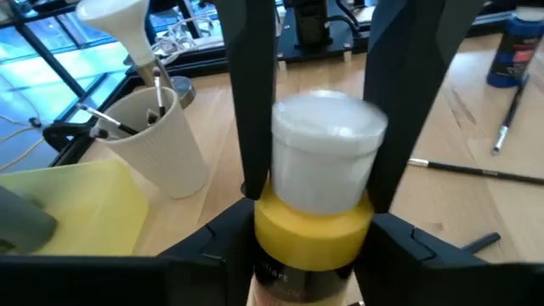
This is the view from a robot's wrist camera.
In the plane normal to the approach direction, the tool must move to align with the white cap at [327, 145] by zero centimetres right and four centimetres up.
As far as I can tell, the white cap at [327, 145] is six centimetres from the camera.
